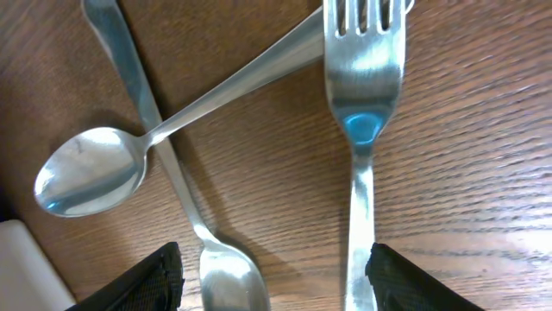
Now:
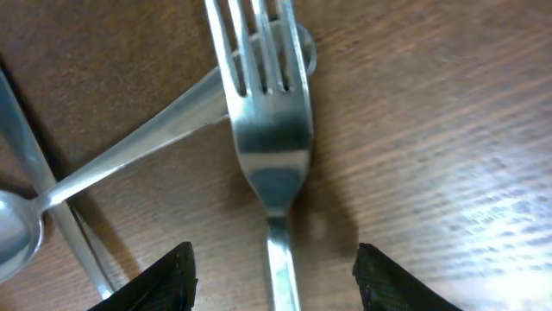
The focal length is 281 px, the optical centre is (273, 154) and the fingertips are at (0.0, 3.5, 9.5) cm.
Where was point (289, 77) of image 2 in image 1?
[388, 15]
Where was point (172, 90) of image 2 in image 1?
[269, 35]
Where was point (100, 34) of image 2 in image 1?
out of view
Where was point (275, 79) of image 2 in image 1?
[375, 18]
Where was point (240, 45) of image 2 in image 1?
out of view
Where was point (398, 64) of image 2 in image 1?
[503, 0]
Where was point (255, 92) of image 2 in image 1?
[353, 32]
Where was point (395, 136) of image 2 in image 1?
[492, 76]
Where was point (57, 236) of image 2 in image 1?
[157, 172]
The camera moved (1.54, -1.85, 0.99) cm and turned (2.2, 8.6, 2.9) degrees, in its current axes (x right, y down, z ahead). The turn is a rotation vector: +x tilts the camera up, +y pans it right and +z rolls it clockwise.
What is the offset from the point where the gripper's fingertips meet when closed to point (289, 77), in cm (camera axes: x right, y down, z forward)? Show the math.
Match in image 1: (388, 15)
Lens distortion: small
Without the rotation = (388, 15) rotated by (-2.2, -8.6, -2.9) degrees = (333, 30)
Parallax in y = 30 − 77 = -47 px
Pixels from centre = 30 − 154 = -124 px
Depth = (focal length × move down − pixels from centre × move ahead) ÷ parallax = (281 × (-1.85) − (-124) × 0.99) ÷ (-47) = (-519.85 − (-122.76)) ÷ (-47) = -397.09 ÷ (-47) = 8.4 cm
Right of the camera = (x − centre x) × depth ÷ focal length = (289 − 273) × 8.4 ÷ 281 = 0.5 cm
Down from the camera = (y − centre y) × depth ÷ focal length = (77 − 154) × 8.4 ÷ 281 = -2.3 cm
Offset = (right, down, depth) − fingertips = (0.5, -2.3, 8.4) − (0.0, 3.5, 9.5) = (0.5, -5.8, -1.1) cm
Between the fingers? no
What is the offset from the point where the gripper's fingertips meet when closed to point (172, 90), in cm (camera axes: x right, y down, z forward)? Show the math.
Match in image 1: (269, 35)
Lens distortion: small
Without the rotation = (269, 35) rotated by (-2.2, -8.6, -2.9) degrees = (221, 47)
Parallax in x = 221 − 172 = 49 px
Pixels from centre = 221 − 273 = -52 px
Depth = (focal length × move right − pixels from centre × move ahead) ÷ parallax = (281 × 1.54 − (-52) × 0.99) ÷ 49 = (432.74 − (-51.48)) ÷ 49 = 484.22 ÷ 49 = 9.9 cm
Right of the camera = (x − centre x) × depth ÷ focal length = (172 − 273) × 9.9 ÷ 281 = -3.6 cm
Down from the camera = (y − centre y) × depth ÷ focal length = (90 − 154) × 9.9 ÷ 281 = -2.3 cm
Offset = (right, down, depth) − fingertips = (-3.6, -2.3, 9.9) − (0.0, 3.5, 9.5) = (-3.6, -5.8, 0.4) cm
Between the fingers? no
